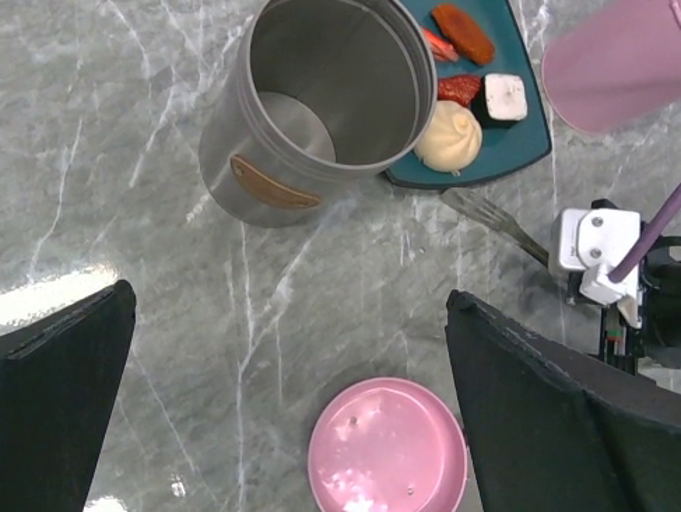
* **closer one (pixel 464,104, pixel 32,7):** Pixel 32,7
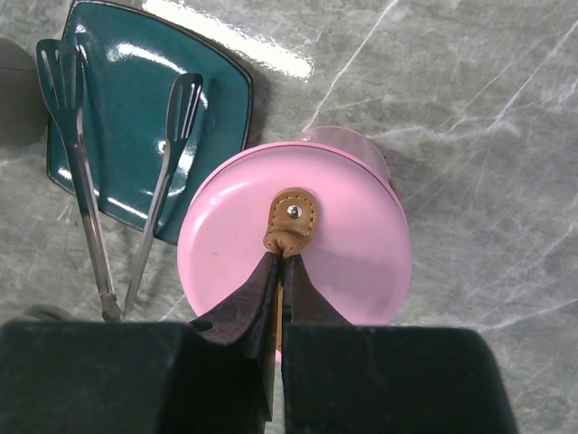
* **closer one (pixel 449,244, pixel 546,133):** Pixel 546,133
